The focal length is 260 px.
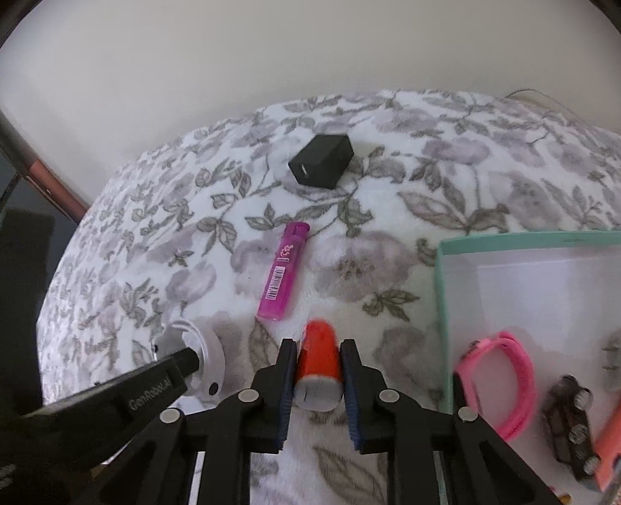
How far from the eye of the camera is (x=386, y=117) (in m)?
0.282

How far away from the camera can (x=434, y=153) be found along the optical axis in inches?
8.86

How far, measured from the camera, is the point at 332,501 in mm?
104

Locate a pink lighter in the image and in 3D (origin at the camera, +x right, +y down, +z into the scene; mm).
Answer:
[284,272], at (-20, 15, 193)

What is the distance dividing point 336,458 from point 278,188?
241mm

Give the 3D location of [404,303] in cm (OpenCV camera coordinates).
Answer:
(6.2, 3.3, 16.2)

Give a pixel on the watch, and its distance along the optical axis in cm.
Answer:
(209, 361), 14.4 cm

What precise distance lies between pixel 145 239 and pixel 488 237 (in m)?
0.389

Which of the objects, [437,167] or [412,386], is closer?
[412,386]

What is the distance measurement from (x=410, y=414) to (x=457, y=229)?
0.160 metres

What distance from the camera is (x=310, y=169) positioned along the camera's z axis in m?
0.229

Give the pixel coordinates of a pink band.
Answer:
(505, 373)

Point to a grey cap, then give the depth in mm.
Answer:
(318, 394), 85 mm

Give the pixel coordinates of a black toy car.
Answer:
(571, 428)

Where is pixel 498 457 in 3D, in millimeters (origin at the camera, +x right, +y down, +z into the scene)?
(46, 48, 35)

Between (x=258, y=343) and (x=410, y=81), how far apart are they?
1.347 feet

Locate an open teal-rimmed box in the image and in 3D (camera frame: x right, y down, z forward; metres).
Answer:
[440, 284], at (0.076, 0.018, 0.140)

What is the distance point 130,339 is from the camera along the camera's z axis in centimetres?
22.6

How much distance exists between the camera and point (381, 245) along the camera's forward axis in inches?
7.52

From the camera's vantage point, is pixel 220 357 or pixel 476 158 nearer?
pixel 220 357

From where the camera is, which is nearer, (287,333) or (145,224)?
(287,333)

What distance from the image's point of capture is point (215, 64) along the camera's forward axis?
375 millimetres

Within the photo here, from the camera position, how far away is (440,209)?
0.627 ft
